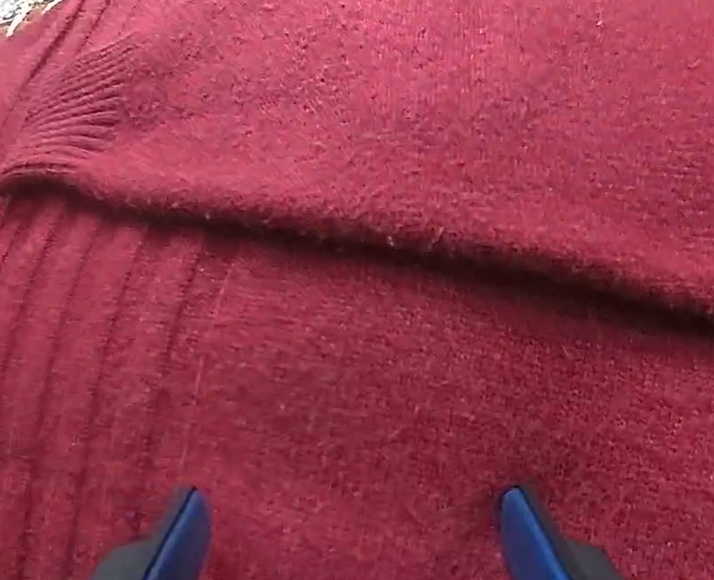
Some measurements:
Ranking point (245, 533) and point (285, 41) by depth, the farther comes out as point (285, 41).
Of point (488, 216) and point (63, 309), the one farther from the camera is point (63, 309).
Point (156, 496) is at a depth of thirteen centimetres.
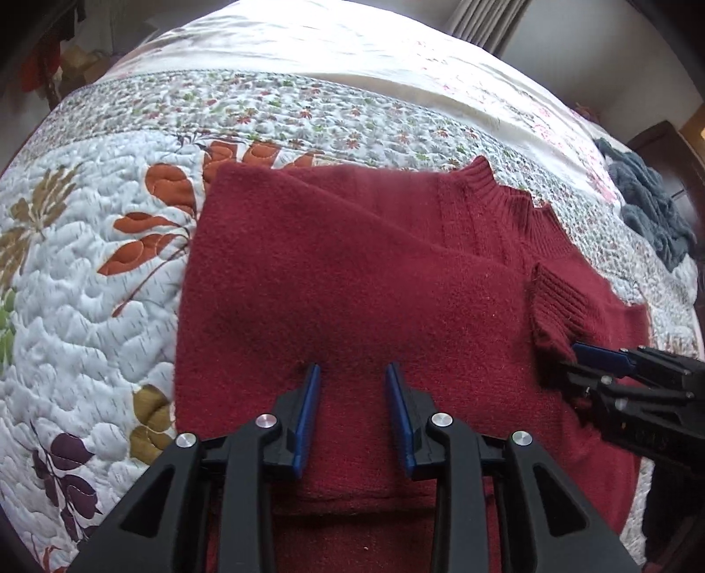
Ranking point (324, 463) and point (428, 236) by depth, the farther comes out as point (428, 236).
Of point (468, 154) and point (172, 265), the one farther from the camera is point (468, 154).
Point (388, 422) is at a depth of eleven centimetres.
